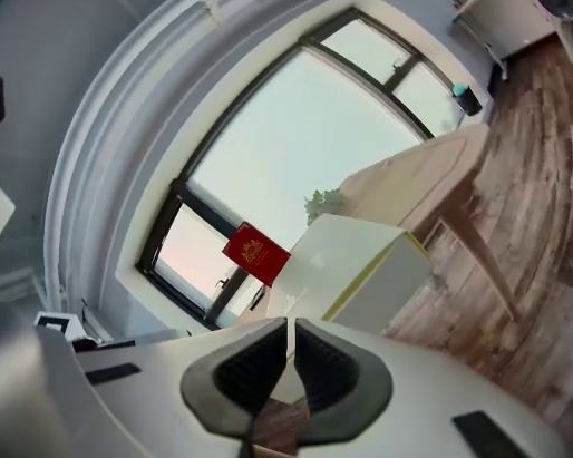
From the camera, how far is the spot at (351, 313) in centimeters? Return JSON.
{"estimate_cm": 12.8}
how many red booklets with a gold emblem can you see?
There is one red booklet with a gold emblem.
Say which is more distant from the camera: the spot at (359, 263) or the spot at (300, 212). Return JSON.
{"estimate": "spot at (300, 212)"}
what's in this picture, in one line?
A tilted wrist-camera view of a gripper in front of a white box-like object and a red booklet, with a wooden table and a big window behind.
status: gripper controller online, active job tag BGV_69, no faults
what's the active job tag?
BGV_69
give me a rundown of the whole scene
The view is tilted and shows a room with a large dark-framed window, white trim and a wood-look floor. A light wooden table stands by the window, with a white box-like object with a yellow edge, a red booklet and a bit of greenery nearby. Dark gripper fingers are in the foreground at the bottom.
